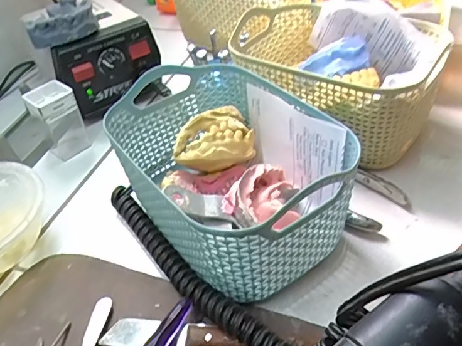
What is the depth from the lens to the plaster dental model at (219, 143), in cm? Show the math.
Edges: (173, 150), (256, 150)
Actual size parallel to the image plane ~ 6.2 cm
Size in pixels = 256 - 173 = 83 px
Focal length ~ 460 px
Distance = focal length * actual size / size in pixels = 460 * 6.2 / 83 = 34.4 cm
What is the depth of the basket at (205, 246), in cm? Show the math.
Edges: (144, 73), (327, 256)
Actual size parallel to the image plane ~ 18.3 cm
Size in pixels = sqrt((327 - 144)**2 + (256 - 73)**2) = 259 px
Distance = focal length * actual size / size in pixels = 460 * 18.3 / 259 = 32.5 cm
